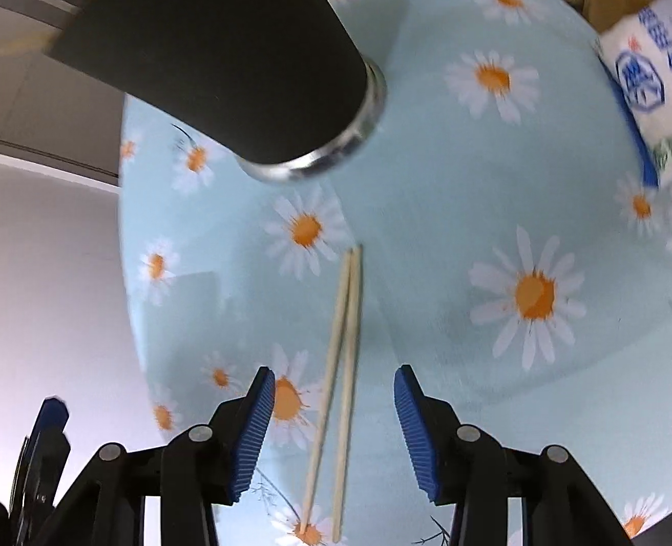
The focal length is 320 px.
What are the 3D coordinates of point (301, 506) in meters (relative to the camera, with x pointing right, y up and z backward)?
(-0.023, -0.156, -0.168)

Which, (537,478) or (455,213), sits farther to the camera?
(455,213)

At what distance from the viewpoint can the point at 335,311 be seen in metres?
0.17

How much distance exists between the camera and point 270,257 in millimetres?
195

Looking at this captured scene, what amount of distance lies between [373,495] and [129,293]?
0.27 meters

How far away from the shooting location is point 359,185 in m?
0.18

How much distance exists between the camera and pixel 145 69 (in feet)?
0.28

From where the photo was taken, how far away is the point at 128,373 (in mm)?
1141

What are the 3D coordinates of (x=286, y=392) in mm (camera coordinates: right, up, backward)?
(-31, -72, -181)

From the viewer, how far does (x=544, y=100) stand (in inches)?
5.38

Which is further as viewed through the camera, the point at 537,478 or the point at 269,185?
the point at 269,185

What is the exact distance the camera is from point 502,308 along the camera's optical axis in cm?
14.0

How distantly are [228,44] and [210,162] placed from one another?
15.2 centimetres

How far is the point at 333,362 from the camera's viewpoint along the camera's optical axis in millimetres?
171

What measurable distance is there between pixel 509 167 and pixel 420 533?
8.58 inches

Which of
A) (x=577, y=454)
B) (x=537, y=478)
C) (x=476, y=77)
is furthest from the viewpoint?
(x=476, y=77)

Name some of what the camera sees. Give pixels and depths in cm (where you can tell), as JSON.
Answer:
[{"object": "holder", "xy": [233, 50], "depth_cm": 9.5}, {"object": "blue-and-white bag", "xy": [669, 76]}]

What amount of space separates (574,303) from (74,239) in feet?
5.47
